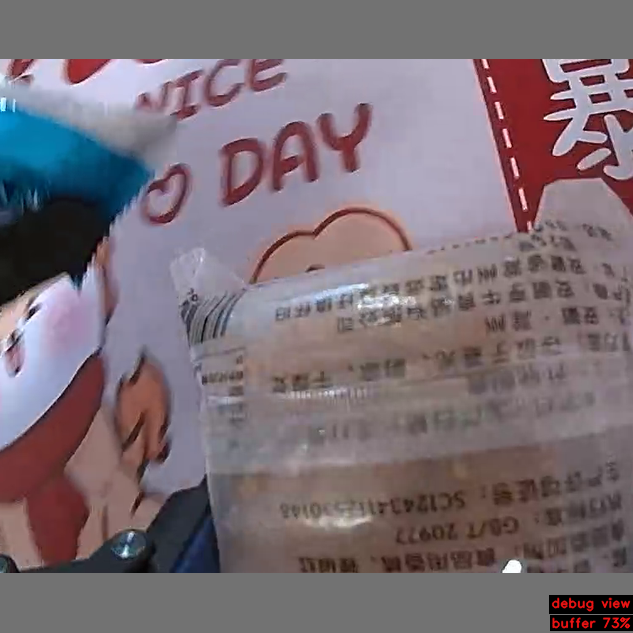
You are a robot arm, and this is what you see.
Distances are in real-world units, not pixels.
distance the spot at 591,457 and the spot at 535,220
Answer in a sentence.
Measured point to point, the spot at 591,457 and the spot at 535,220 are 119mm apart.

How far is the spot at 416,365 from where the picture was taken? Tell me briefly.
From the lens, the spot at 416,365 is about 79mm away.

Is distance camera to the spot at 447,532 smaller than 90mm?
Yes

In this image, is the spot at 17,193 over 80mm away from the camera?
Yes

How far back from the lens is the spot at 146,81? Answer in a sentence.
The camera sees the spot at 146,81 at a depth of 259mm.

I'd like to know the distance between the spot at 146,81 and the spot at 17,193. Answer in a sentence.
As the crow flies, the spot at 146,81 to the spot at 17,193 is 193mm.

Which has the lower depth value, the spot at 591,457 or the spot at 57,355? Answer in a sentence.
The nearer to the camera, of the spot at 591,457 and the spot at 57,355, is the spot at 591,457.

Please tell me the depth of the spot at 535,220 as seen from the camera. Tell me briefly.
The spot at 535,220 is at a depth of 165mm.

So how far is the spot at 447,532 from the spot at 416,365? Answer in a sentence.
The spot at 416,365 lies at a distance from the spot at 447,532 of about 27mm.

